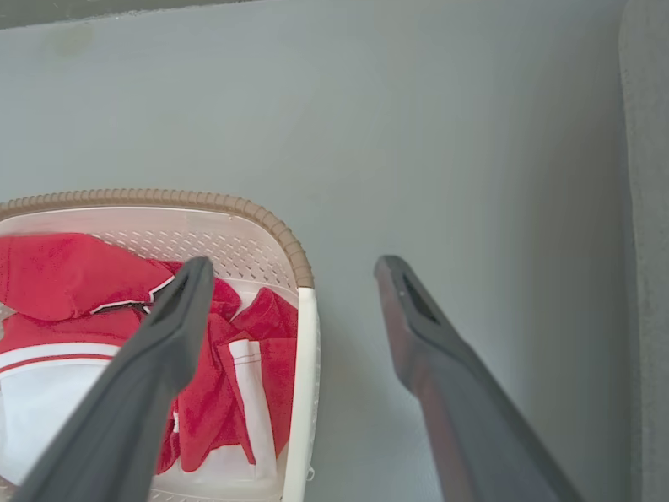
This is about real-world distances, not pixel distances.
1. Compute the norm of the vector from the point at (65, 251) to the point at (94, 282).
About 3.1 centimeters.
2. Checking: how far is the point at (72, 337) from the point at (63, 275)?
About 4.3 centimeters.
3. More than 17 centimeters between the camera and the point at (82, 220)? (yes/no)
Yes.
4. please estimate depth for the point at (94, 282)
About 26.7 centimeters.
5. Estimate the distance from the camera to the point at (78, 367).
About 26.1 centimeters.
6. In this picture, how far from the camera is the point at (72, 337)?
About 26.5 centimeters.
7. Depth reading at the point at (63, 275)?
About 26.3 centimeters.
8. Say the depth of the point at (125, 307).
About 28.1 centimeters.
